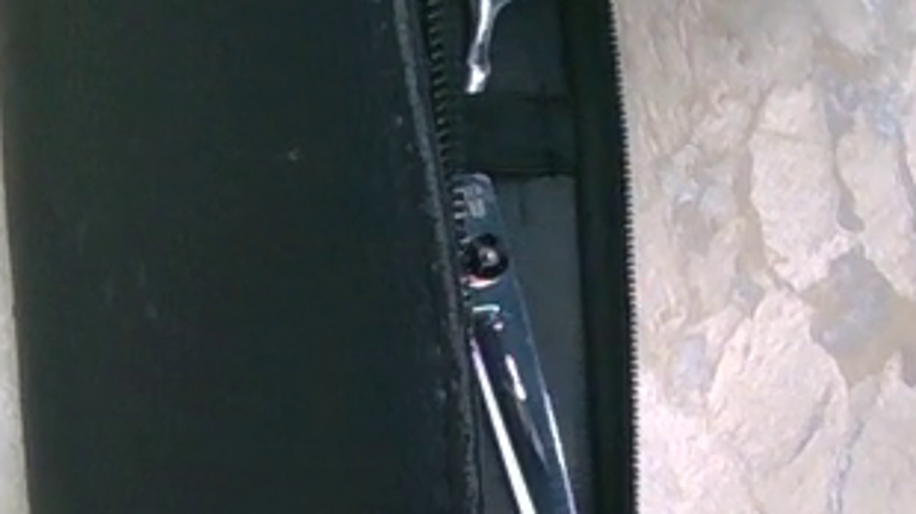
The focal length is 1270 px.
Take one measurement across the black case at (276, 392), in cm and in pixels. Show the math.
Real size ≈ 10.5 cm
Edges: (24, 407), (631, 373)
Size in pixels = √((631 − 24)² + (407 − 373)²) = 608 px
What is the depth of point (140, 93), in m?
0.172
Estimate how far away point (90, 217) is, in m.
0.180
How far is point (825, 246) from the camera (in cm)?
27.7
